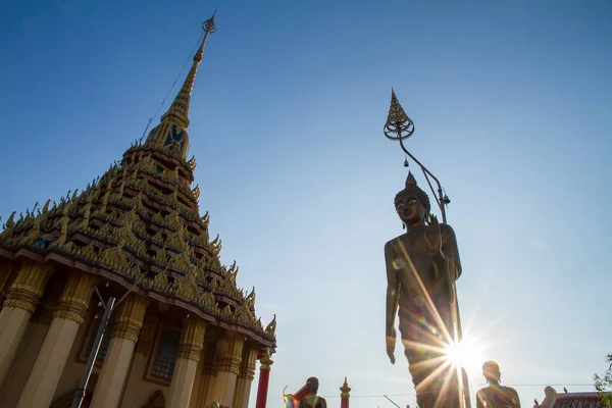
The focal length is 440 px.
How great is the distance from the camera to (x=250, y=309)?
1948 centimetres

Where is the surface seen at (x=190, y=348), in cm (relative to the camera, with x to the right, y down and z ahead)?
(-434, 541, 1638)

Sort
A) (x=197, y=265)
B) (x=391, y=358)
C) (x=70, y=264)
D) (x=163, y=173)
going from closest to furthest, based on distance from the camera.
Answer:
(x=391, y=358) → (x=70, y=264) → (x=197, y=265) → (x=163, y=173)

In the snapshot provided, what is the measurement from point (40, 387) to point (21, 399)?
0.54 meters

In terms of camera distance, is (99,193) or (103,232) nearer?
(103,232)

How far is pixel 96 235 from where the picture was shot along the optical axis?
54.9ft

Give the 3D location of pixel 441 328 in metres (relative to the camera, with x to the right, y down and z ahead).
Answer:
(1.61, 1.49, 5.20)

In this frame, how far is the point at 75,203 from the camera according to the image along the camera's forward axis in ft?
65.6

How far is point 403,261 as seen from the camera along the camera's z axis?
619cm

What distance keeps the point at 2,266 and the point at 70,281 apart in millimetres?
2703

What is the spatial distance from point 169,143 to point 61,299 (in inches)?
644

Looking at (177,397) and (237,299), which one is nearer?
(177,397)

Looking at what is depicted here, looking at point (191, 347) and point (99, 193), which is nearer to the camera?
point (191, 347)

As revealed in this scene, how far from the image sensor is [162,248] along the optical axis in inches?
739

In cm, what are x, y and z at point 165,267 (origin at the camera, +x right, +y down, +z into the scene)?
(-571, 259, 1777)

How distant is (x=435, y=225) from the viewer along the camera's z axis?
18.0 ft

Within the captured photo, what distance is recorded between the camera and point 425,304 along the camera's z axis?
218 inches

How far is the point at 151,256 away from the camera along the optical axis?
18188 mm

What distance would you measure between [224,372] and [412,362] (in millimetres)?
13790

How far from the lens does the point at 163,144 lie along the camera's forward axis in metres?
28.7

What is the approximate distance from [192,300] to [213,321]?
1371 mm

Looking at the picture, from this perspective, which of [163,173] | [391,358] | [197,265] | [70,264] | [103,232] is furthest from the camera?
[163,173]

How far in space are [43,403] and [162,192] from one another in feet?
43.4
